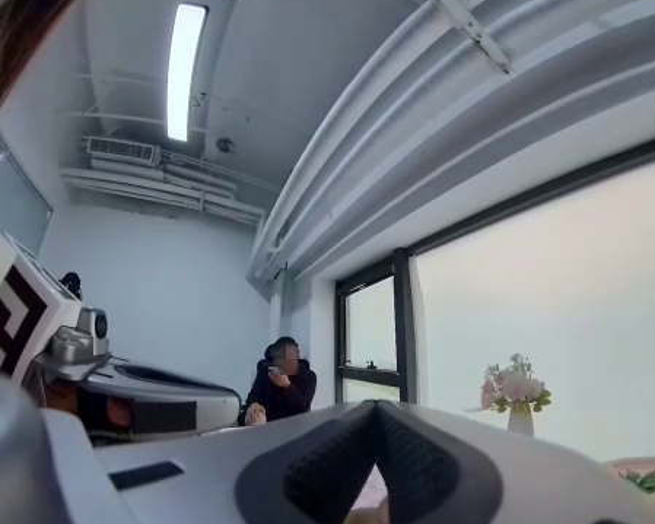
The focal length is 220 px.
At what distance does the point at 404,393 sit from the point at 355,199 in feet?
4.207

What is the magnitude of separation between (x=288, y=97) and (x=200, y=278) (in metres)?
2.242

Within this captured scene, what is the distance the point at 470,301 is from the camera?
1006 mm

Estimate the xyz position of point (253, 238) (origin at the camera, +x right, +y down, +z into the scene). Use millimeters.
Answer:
(-1050, -335, 3164)

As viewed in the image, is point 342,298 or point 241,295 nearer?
point 342,298

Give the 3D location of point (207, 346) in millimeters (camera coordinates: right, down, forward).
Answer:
(-1480, 966, 2491)

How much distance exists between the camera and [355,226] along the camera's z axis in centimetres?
162.7

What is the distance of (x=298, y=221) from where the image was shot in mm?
1723

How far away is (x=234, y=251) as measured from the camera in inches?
118.17

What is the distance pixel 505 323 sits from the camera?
0.797 metres

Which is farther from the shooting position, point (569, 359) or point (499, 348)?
point (499, 348)

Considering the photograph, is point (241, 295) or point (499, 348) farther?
point (241, 295)

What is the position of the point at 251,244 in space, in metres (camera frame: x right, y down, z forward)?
(-1.061, -0.252, 3.134)

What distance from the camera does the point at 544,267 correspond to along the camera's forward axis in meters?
0.679

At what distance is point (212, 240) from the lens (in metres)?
2.930

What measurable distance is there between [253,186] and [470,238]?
2872mm

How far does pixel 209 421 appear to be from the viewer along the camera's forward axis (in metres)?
0.119

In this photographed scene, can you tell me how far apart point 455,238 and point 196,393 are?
1.372 metres

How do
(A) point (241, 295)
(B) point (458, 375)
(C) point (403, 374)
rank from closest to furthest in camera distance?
1. (B) point (458, 375)
2. (C) point (403, 374)
3. (A) point (241, 295)

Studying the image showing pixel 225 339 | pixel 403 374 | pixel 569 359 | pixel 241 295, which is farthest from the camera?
pixel 241 295

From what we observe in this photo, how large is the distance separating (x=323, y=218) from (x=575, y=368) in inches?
65.04

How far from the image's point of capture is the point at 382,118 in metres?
0.881

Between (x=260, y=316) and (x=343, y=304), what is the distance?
1276 millimetres
